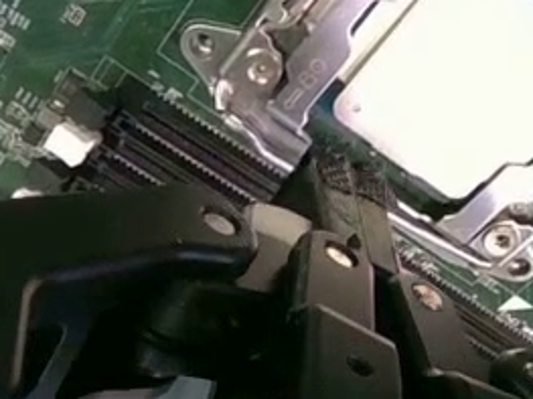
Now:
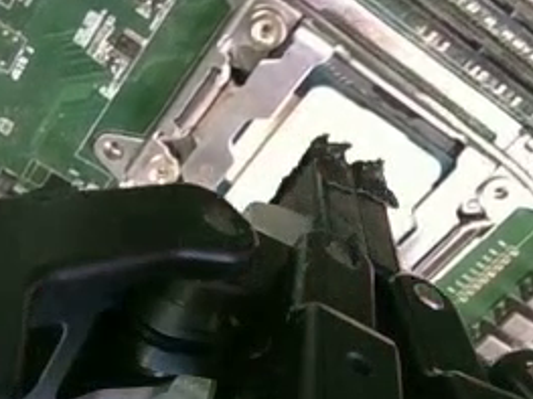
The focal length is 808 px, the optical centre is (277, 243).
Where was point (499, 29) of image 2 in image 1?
out of view
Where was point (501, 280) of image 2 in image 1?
out of view
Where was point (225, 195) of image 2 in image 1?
[333, 104]
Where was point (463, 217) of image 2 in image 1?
out of view
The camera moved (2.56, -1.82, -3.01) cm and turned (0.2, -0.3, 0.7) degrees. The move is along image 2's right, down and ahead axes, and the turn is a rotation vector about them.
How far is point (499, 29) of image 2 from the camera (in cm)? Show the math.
In image 1: out of view, so can't triangulate
Depth ≈ 17.6 cm
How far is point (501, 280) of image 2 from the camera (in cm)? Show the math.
In image 1: out of view, so can't triangulate
Depth ≈ 21.7 cm
